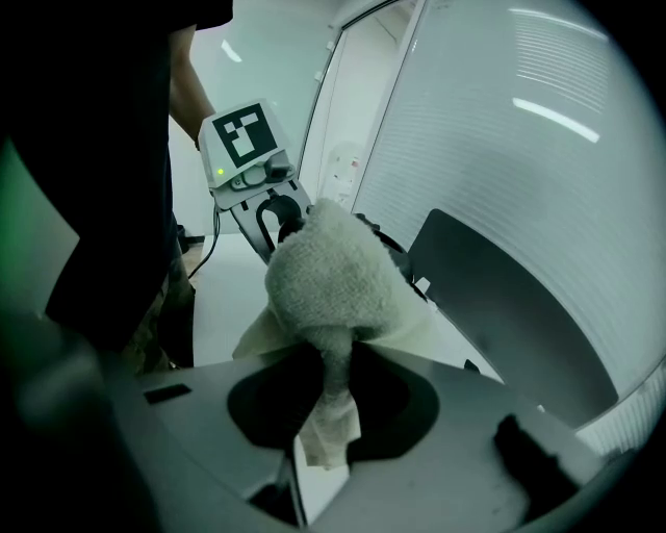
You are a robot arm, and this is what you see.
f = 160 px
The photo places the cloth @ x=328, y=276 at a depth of 8.0 centimetres.
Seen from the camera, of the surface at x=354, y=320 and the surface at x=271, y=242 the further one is the surface at x=271, y=242.
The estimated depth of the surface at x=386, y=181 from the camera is 57.5 centimetres.
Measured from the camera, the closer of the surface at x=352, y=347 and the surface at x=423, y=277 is the surface at x=352, y=347.
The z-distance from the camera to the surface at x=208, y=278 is 30.5 centimetres.
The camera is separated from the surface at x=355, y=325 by 8.5 centimetres.
